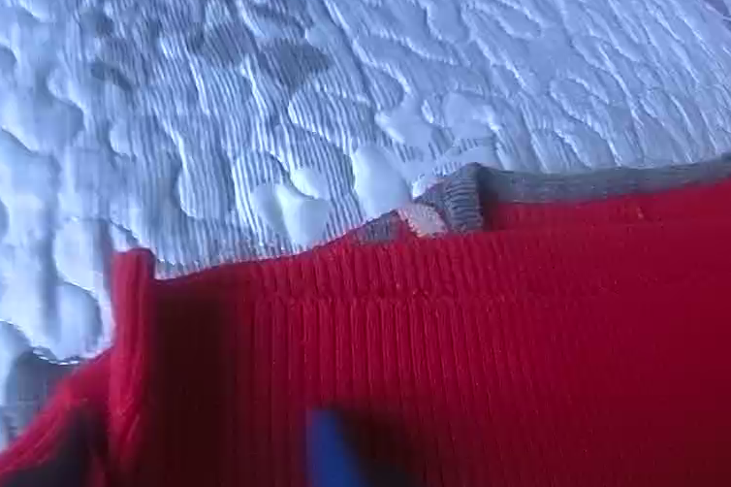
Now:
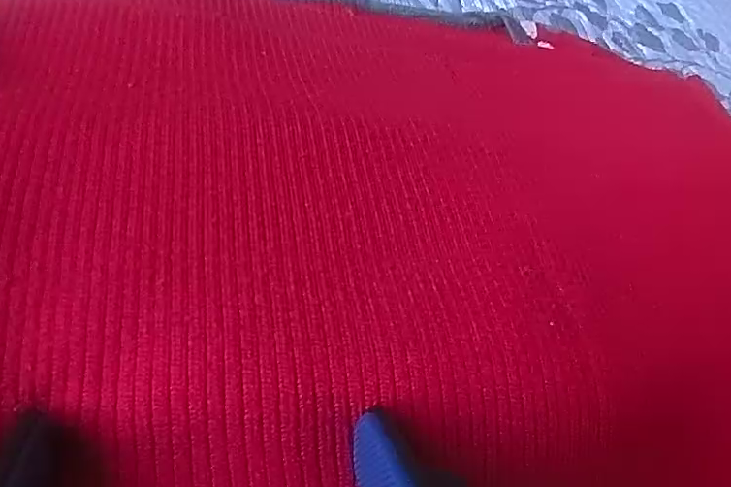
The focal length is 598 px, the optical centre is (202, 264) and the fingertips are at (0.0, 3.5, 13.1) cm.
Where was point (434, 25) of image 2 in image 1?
[704, 194]
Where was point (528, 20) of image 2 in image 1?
out of view
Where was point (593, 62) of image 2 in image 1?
out of view
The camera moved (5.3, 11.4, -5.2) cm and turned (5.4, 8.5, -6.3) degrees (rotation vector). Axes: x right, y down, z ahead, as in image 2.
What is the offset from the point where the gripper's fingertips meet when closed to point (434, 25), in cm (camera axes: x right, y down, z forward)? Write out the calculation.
In image 1: (704, 194)
Lens distortion: too large to triangulate
Estimated depth ≈ 23.1 cm
Right of the camera ≈ 10.1 cm
Down from the camera ≈ -10.4 cm
From the fingertips = (right, down, depth) - fingertips = (10.1, -10.4, 23.1) - (0.0, 3.5, 13.1) = (10.1, -13.9, 10.0) cm
Between the fingers? no
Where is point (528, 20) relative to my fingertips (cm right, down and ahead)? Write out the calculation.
In image 1: out of view, so can't triangulate
Estimated depth ≈ 25.7 cm
Right of the camera ≈ 16.9 cm
Down from the camera ≈ -12.6 cm
From the fingertips = (right, down, depth) - fingertips = (16.9, -12.6, 25.7) - (0.0, 3.5, 13.1) = (16.9, -16.1, 12.6) cm
Between the fingers? no
